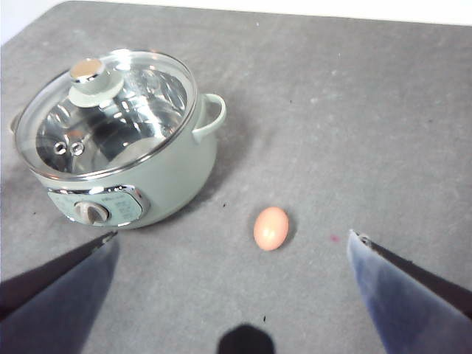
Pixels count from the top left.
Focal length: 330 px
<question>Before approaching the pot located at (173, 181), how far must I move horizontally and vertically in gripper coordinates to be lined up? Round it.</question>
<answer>left 9 cm; down 9 cm</answer>
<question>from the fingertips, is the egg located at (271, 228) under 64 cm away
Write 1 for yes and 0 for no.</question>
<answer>1</answer>
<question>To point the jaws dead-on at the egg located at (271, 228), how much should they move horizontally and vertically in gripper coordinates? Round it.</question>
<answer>right 4 cm; down 14 cm</answer>
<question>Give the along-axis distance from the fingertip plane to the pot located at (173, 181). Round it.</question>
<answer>28 cm</answer>
